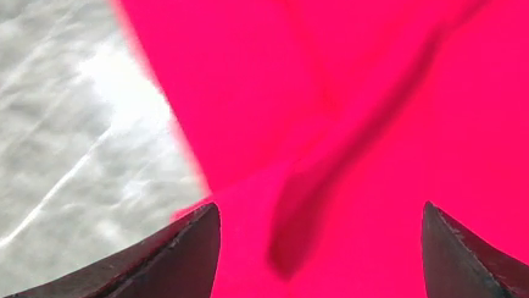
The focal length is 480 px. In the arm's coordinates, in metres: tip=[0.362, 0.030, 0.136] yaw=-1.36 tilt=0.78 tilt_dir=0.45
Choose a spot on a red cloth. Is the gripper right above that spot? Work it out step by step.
Red cloth: pixel (372, 43)
Going straight down, the gripper lands at: (377, 165)
Error right in the image ≈ -0.004 m
Error up in the image ≈ 0.066 m
Image right, in the arm's axes = (cos(yaw), sin(yaw)) = (cos(-1.36), sin(-1.36)) = (0.209, -0.978)
Image up, in the arm's axes = (-sin(yaw), cos(yaw)) = (0.978, 0.209)
Move = error right * image right + error up * image up = -0.004 * (0.209, -0.978) + 0.066 * (0.978, 0.209) = (0.064, 0.018) m
New position = tip + move = (0.362, 0.030) + (0.064, 0.018) = (0.426, 0.048) m
Distance to move = sqrt(0.064^2 + 0.018^2) = 0.066 m
Lined up (within 0.02 m)? 0.066 >= 0.02, so no
